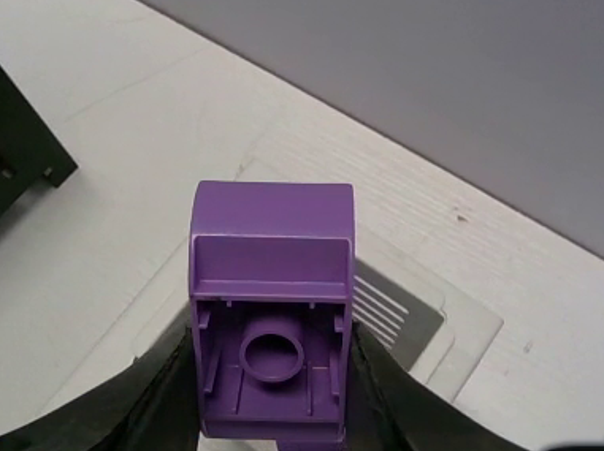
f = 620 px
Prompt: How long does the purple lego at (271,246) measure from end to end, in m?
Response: 0.057 m.

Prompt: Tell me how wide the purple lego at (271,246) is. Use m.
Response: 0.033 m.

